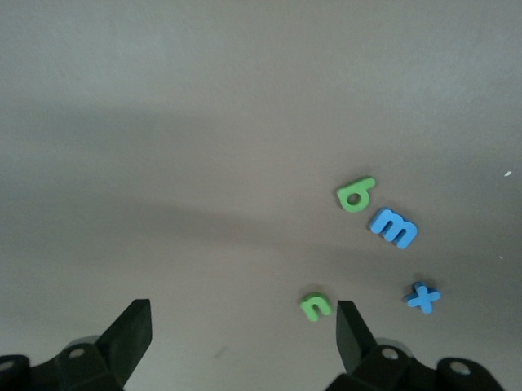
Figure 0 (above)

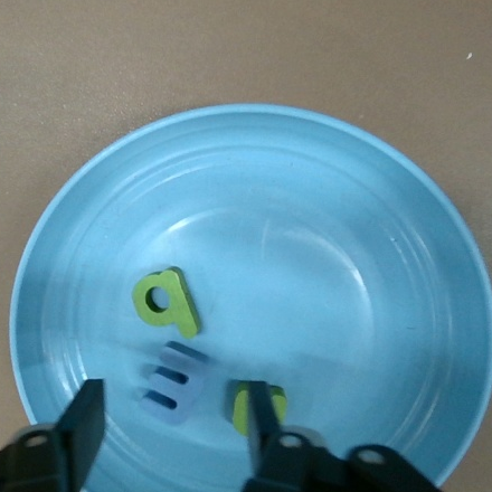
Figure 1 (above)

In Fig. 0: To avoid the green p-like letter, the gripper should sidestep left.
